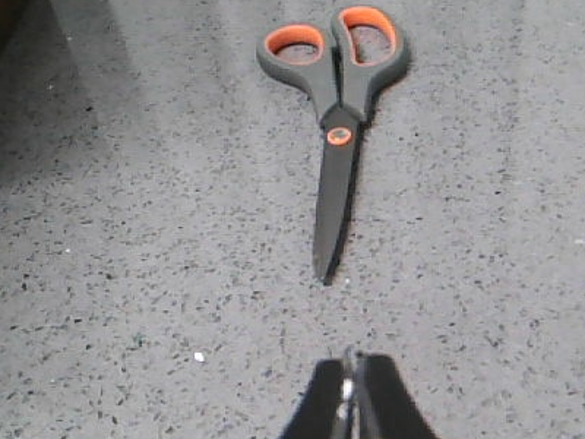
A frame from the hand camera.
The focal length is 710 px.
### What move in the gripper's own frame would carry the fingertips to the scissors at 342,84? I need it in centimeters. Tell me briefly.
The scissors at 342,84 is 0.2 cm left, 0.8 cm up and 25.1 cm forward.

